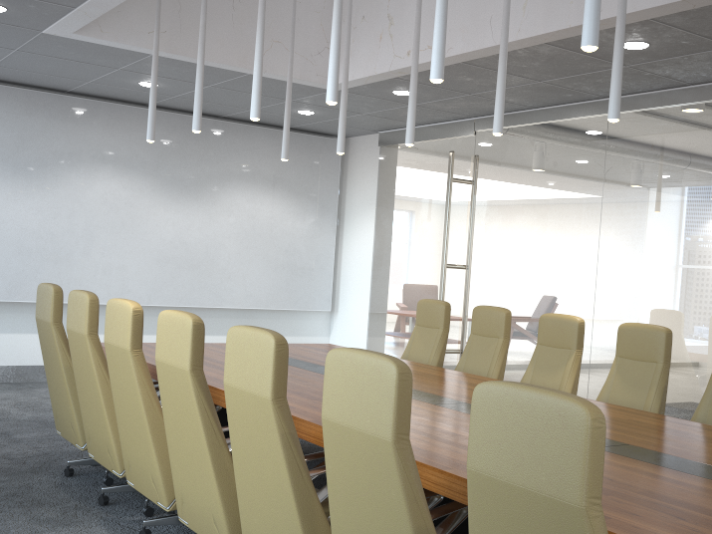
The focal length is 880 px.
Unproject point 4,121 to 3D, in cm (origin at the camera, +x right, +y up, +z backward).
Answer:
(-401, 166, -1024)

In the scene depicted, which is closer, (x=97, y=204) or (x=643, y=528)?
(x=643, y=528)

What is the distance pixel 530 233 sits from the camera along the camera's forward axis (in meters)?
9.63

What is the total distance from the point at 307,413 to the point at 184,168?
743 cm

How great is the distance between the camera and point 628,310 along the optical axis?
846cm

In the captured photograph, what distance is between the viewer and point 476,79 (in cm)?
837

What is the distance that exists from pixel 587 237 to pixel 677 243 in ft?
3.59

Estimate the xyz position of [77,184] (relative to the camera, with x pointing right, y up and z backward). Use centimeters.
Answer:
(-334, 98, -1071)

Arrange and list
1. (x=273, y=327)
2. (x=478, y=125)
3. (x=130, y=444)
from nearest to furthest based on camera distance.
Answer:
1. (x=130, y=444)
2. (x=478, y=125)
3. (x=273, y=327)

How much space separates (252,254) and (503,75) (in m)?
6.60

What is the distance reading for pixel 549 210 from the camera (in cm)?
941

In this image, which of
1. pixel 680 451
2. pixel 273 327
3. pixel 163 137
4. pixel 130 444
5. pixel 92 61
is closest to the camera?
pixel 680 451

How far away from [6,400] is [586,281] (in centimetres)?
615

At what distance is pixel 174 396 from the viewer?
431 cm

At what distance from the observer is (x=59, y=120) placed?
34.7 feet

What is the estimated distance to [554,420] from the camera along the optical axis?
7.15 ft

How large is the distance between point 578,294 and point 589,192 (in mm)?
1041

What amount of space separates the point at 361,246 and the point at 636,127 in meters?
4.84

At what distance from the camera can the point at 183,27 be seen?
27.0ft

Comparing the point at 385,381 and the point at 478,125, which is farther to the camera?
the point at 478,125

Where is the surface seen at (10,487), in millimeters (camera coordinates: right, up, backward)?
(-2366, -1512, -6066)

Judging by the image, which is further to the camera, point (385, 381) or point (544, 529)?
point (385, 381)

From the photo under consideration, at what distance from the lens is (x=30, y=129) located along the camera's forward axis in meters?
10.4
